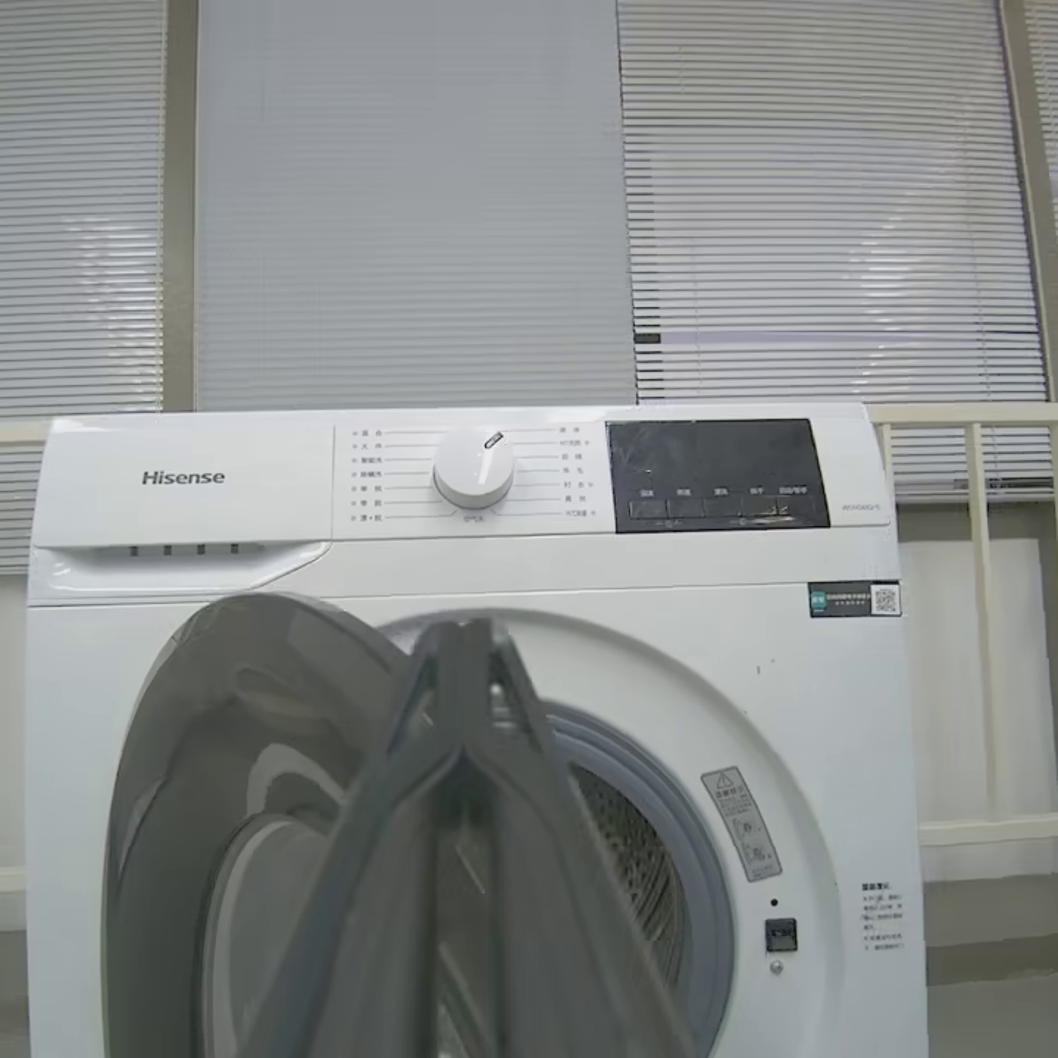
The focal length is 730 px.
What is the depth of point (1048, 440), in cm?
133.5
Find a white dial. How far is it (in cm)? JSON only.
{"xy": [475, 460], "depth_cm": 50.5}
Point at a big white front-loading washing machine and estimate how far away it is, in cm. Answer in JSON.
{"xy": [664, 534], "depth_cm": 51.6}
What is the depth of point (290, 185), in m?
1.361
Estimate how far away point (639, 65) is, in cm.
140.7
